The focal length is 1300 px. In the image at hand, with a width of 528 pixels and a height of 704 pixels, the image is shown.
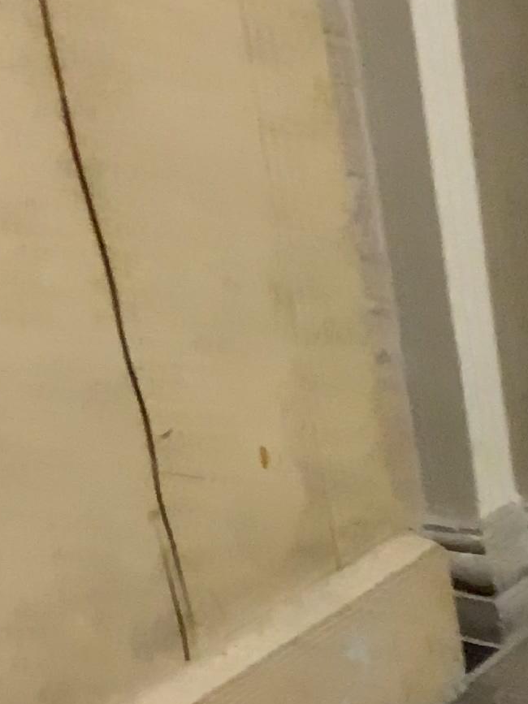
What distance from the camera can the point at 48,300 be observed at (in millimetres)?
2055

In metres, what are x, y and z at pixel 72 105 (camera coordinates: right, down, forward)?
(-0.30, -0.39, 2.08)

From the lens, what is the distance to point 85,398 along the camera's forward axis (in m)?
2.11

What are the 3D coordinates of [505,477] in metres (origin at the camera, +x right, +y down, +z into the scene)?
(0.59, 0.31, 3.13)

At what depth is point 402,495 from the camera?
9.07 feet

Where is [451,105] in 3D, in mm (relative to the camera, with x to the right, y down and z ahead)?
(423, -554, 2957)

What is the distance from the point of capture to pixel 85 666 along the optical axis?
2128mm

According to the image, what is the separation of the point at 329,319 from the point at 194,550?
1.77 feet

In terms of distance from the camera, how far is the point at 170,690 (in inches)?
87.6

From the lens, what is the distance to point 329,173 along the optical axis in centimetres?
251

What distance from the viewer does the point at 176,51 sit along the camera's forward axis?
2242 mm

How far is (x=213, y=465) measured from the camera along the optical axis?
2332 mm

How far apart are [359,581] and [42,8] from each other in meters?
1.24

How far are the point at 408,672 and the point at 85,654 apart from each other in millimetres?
819

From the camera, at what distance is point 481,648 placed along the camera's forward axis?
2.96 meters
